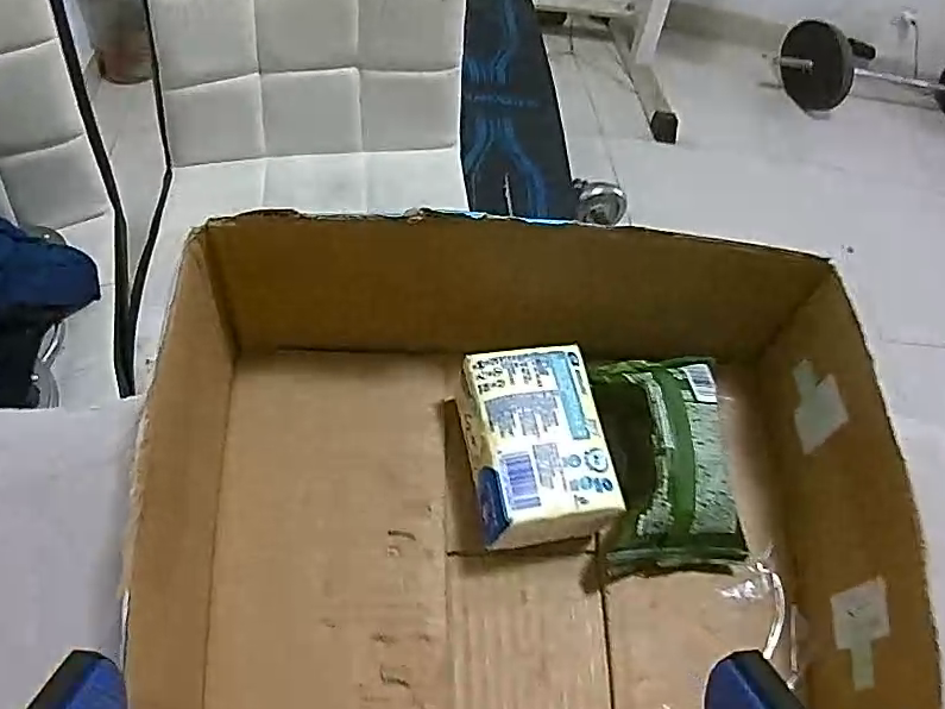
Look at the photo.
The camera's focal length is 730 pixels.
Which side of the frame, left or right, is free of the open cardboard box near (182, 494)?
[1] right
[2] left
1
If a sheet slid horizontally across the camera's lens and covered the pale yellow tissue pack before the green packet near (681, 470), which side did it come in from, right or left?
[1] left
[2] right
1
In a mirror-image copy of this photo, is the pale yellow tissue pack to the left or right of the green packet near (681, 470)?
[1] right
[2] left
1
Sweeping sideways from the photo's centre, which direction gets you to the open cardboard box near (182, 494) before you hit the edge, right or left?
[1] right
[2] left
2
